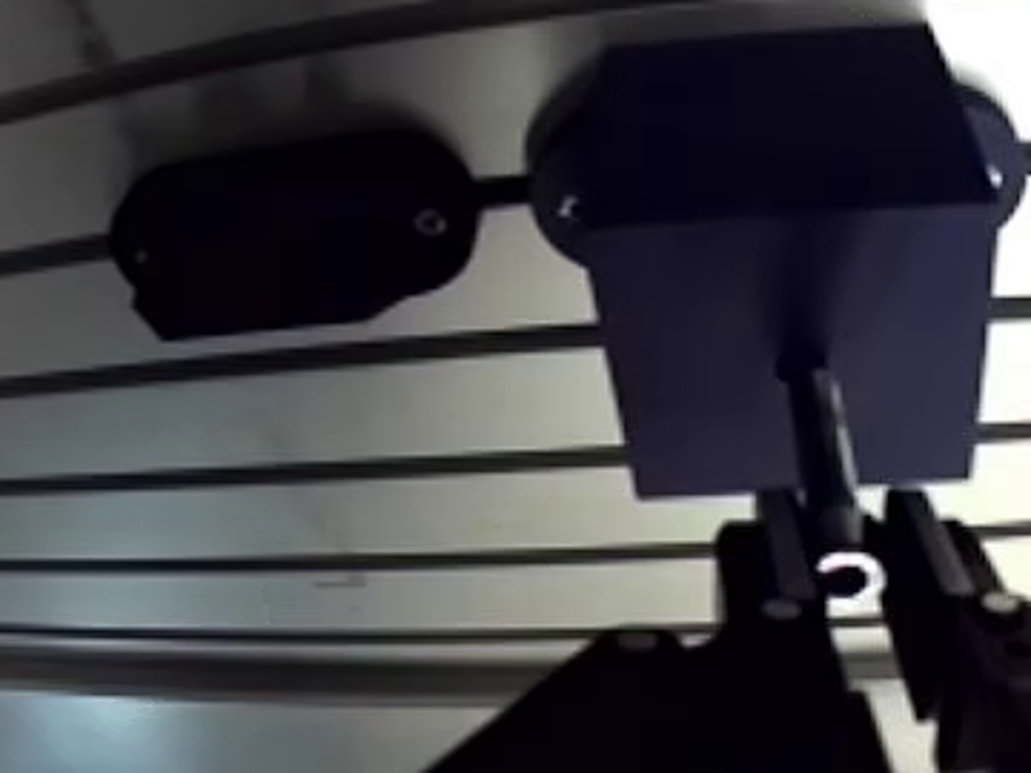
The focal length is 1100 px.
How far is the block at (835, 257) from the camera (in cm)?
20.0
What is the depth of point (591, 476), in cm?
34.7
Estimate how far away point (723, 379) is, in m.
0.216
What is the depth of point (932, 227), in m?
0.187
